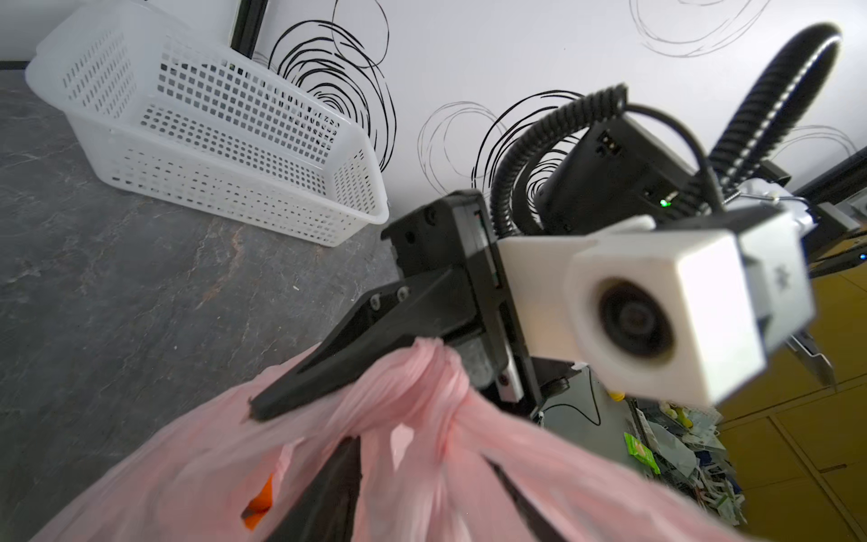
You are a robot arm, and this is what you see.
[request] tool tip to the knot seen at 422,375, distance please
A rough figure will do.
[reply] 2 cm
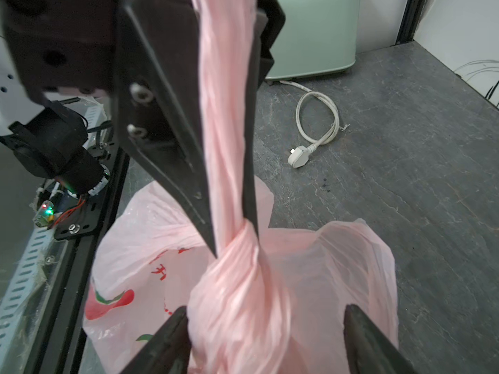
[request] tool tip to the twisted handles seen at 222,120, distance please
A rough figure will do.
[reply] 7 cm
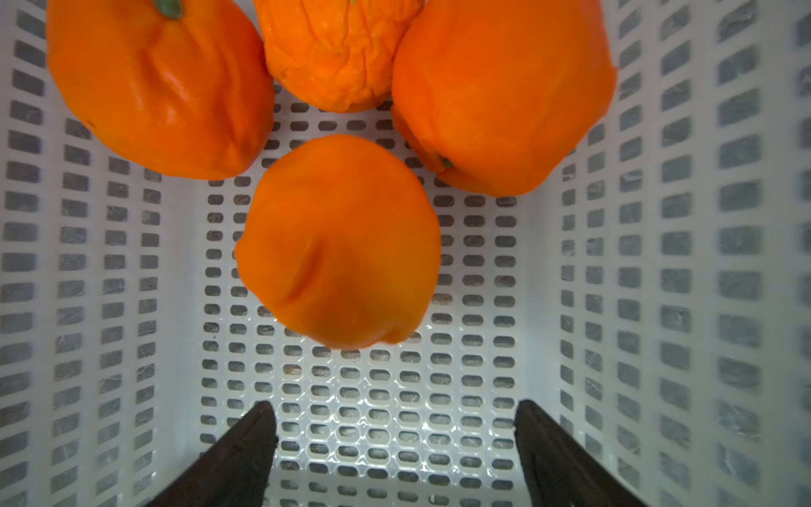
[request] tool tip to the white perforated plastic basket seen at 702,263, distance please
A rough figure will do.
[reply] 10 cm
